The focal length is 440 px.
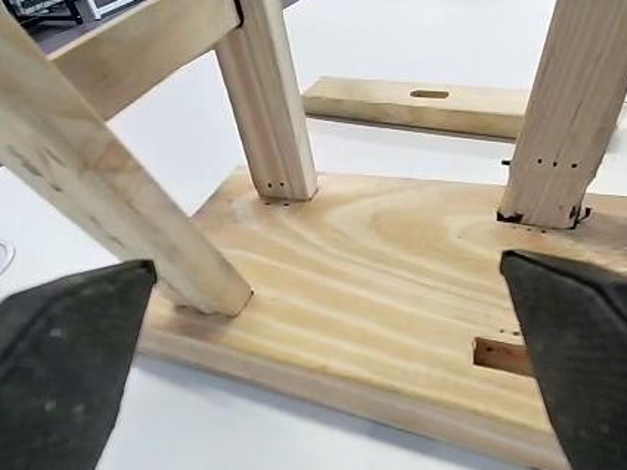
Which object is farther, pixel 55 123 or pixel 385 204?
pixel 385 204

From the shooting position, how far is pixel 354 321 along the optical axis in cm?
19.4

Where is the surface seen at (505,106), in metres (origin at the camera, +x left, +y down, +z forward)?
(-0.140, -0.094, 0.339)

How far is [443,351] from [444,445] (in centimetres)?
3.8

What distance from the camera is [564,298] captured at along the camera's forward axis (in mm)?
76

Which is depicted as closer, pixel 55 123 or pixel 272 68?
pixel 55 123

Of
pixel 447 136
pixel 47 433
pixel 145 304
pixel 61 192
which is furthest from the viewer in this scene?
pixel 447 136

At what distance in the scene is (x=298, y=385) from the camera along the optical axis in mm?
191

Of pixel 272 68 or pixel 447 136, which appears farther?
pixel 447 136

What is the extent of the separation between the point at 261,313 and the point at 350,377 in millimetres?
53

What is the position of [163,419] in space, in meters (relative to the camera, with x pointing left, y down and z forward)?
(0.071, 0.087, 0.204)

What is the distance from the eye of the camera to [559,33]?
7.01 inches

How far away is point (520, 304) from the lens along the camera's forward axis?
0.304ft

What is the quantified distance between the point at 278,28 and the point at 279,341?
0.470ft

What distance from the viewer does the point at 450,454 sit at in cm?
17.5

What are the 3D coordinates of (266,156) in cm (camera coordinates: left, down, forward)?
(2.7, -4.5, 25.7)

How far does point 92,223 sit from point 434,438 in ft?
0.51

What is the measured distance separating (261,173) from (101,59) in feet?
0.40

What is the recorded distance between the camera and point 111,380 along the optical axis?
7.5cm

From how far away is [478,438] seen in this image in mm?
166

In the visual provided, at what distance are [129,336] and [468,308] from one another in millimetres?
147

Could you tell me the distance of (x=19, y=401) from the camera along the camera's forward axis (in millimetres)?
54

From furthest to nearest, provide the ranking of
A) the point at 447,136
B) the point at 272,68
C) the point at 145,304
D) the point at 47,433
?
1. the point at 447,136
2. the point at 272,68
3. the point at 145,304
4. the point at 47,433
